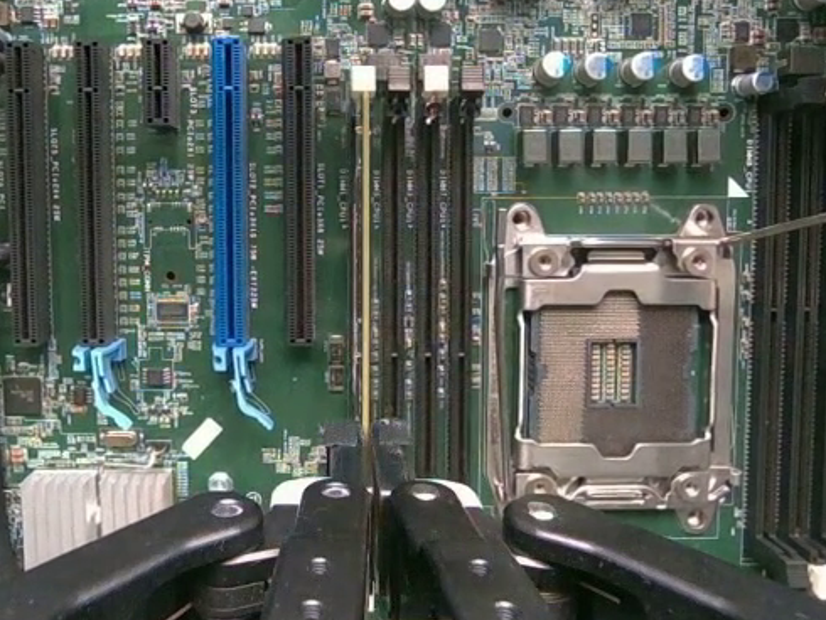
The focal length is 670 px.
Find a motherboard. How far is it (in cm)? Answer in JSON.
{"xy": [172, 437], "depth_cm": 20.6}
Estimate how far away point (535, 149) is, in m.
0.196
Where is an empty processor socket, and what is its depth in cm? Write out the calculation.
Position in the image: (607, 366)
Edge pixels: (611, 237), (613, 507)
Size in pixels = sqrt((613 - 611)^2 + (507 - 237)^2) = 270 px
Physical size ≈ 8.3 cm
Distance from the camera = focal length * physical size / size in pixels = 670 * 8.3 / 270 = 20.6 cm
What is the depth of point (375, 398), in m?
0.202
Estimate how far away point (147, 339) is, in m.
0.204
